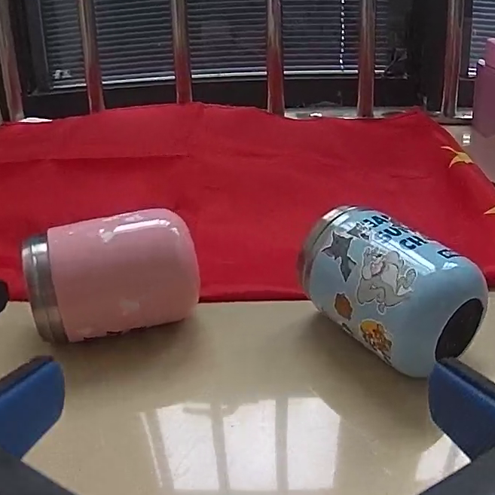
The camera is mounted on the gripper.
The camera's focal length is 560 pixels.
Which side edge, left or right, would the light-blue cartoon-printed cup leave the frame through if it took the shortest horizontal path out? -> right
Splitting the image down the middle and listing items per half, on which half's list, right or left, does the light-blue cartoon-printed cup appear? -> right
